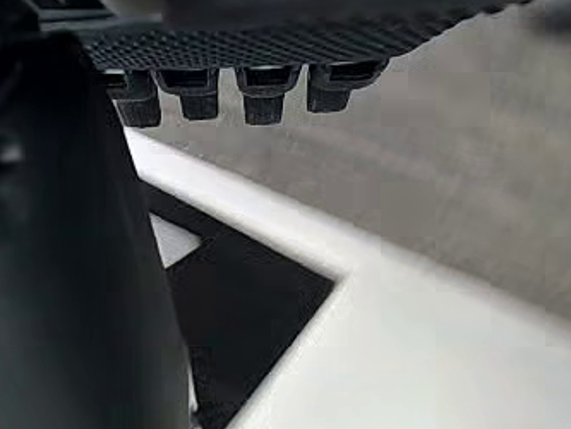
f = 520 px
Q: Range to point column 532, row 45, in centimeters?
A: 58.5
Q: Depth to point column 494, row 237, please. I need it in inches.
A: 25.5
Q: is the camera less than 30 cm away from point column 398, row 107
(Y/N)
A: N
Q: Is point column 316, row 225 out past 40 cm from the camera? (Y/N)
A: Y
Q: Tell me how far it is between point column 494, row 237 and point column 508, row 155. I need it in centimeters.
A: 9.9
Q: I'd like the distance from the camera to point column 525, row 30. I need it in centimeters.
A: 58.4
